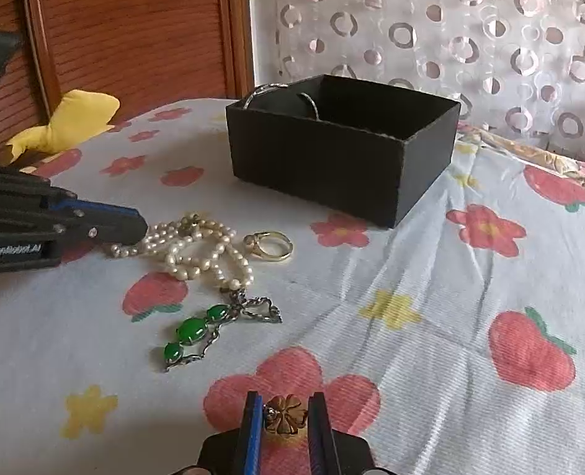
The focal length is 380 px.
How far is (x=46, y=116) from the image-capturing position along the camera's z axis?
29.94 inches

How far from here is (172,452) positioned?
0.114 metres

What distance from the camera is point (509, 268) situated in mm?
194

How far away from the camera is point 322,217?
234 millimetres

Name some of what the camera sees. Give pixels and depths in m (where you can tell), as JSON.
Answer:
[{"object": "yellow plush toy", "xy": [64, 122], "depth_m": 0.603}, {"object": "gold ring", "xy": [269, 246]}, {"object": "pearl necklace", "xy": [188, 249]}, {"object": "black jewelry box", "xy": [340, 141], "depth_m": 0.212}, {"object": "green-stone chain", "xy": [201, 333]}, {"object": "small gold flower brooch", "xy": [286, 412], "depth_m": 0.118}]

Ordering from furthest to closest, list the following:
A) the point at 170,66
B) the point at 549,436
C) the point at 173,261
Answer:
1. the point at 170,66
2. the point at 173,261
3. the point at 549,436

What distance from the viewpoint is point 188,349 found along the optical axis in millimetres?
153

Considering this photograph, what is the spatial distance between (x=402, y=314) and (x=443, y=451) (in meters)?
0.068

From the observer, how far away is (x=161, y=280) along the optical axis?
0.627ft

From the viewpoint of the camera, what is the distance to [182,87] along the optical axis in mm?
1127

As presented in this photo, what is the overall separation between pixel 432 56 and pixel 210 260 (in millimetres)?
1993

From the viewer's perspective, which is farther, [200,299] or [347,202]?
[347,202]

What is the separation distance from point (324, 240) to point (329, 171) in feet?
0.144

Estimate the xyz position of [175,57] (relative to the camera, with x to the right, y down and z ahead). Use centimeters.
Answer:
(-35.1, -57.2, 105.8)

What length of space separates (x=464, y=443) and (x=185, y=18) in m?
1.266

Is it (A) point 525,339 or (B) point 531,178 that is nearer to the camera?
(A) point 525,339

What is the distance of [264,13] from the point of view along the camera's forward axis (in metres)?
2.034

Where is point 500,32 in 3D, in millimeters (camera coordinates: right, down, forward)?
(1010, -1074, 1499)
